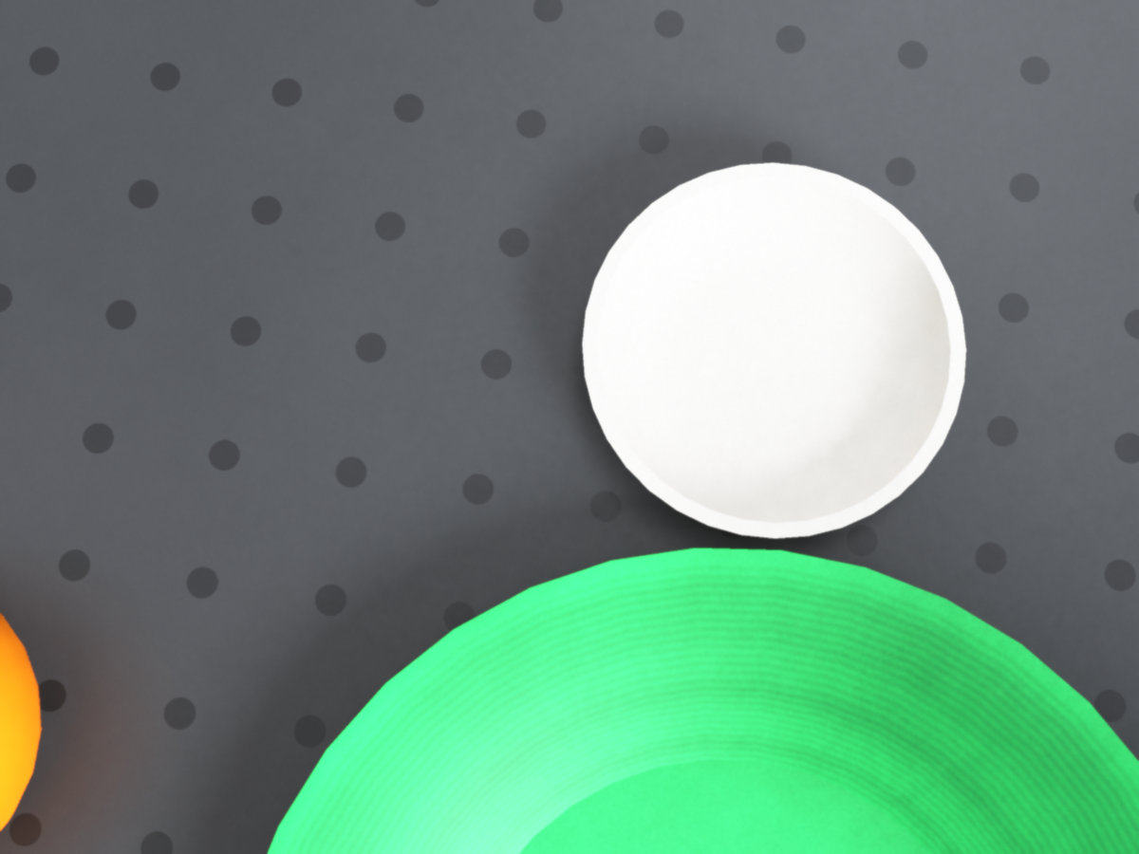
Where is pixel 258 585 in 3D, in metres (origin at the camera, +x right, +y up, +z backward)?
(-0.066, -0.034, -0.327)

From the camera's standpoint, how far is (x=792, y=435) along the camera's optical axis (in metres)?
0.329

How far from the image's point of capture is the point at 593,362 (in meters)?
0.318

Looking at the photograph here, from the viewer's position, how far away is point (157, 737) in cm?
32.2

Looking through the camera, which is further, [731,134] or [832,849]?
[731,134]

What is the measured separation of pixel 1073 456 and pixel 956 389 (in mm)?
35

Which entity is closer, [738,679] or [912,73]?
[738,679]

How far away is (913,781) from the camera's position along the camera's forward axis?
31.4 centimetres

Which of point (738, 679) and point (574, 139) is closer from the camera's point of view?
point (738, 679)

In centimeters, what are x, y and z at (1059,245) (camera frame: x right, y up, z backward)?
(10.8, 4.0, -34.0)

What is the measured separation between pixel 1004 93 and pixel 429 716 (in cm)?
18.6

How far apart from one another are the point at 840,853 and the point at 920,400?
9.4 cm

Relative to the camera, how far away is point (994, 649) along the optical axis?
1.010ft

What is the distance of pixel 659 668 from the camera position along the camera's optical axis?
0.313 meters

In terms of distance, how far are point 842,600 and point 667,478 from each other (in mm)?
43

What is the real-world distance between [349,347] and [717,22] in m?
0.110

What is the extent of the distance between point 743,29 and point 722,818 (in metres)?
0.173

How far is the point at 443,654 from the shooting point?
0.307 metres

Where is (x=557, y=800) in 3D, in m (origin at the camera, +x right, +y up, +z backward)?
(-0.002, -0.076, -0.315)

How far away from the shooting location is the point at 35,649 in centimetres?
32.5

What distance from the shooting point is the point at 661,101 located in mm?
345
